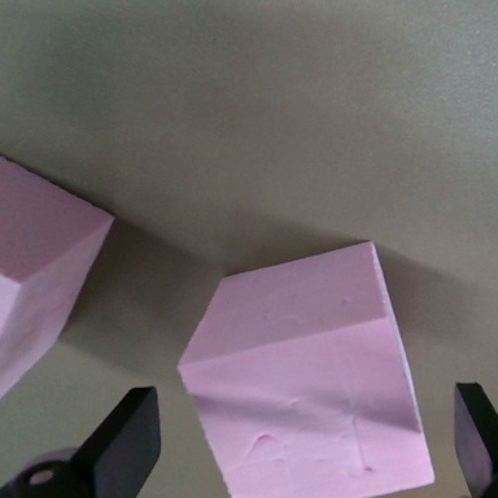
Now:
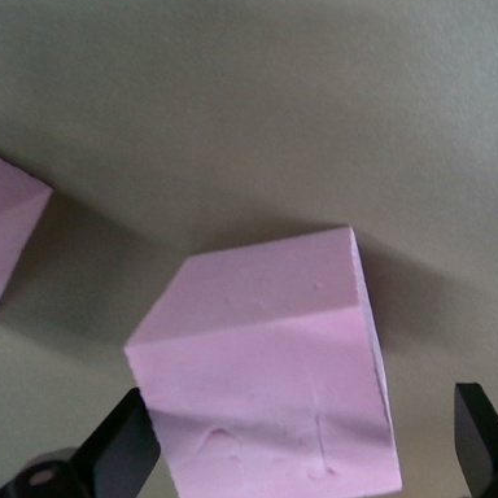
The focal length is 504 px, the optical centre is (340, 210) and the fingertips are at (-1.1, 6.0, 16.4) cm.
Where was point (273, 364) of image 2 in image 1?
[315, 374]
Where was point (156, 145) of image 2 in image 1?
[206, 172]
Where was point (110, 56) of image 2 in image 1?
[163, 92]
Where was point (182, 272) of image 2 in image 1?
[219, 295]
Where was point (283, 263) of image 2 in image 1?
[316, 279]
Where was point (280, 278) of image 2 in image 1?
[315, 293]
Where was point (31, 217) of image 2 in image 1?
[96, 244]
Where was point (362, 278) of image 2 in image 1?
[385, 289]
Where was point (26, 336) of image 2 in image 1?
[91, 353]
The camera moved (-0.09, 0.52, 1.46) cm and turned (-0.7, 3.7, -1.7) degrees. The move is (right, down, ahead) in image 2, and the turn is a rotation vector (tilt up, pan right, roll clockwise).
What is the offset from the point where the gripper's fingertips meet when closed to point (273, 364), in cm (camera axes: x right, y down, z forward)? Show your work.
Same point in image 1: (315, 374)
Lens distortion: small
Corrected for the turn = (315, 374) rotated by (0.7, -3.7, 1.7) degrees = (278, 367)
Disparity in x = 278 - 273 = 5 px, too small to triangulate
Depth: about 12.7 cm
Right of the camera = (x - centre x) * depth / focal length = (273 - 340) * 12.7 / 504 = -1.7 cm
Down from the camera = (y - centre y) * depth / focal length = (364 - 210) * 12.7 / 504 = 3.9 cm
Offset = (right, down, depth) - fingertips = (-1.7, 3.9, 12.7) - (-1.1, 6.0, 16.4) = (-0.6, -2.1, -3.7) cm
Between the fingers? no
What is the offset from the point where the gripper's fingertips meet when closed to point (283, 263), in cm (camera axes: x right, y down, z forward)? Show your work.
Same point in image 1: (316, 279)
Lens distortion: small
Corrected for the turn = (316, 279) rotated by (0.7, -3.7, 1.7) degrees = (281, 272)
Disparity in y = 272 - 263 = 9 px, too small to triangulate
Depth: about 15.7 cm
Right of the camera = (x - centre x) * depth / focal length = (283 - 340) * 15.7 / 504 = -1.8 cm
Down from the camera = (y - centre y) * depth / focal length = (263 - 210) * 15.7 / 504 = 1.7 cm
Offset = (right, down, depth) - fingertips = (-1.8, 1.7, 15.7) - (-1.1, 6.0, 16.4) = (-0.7, -4.3, -0.7) cm
Between the fingers? no
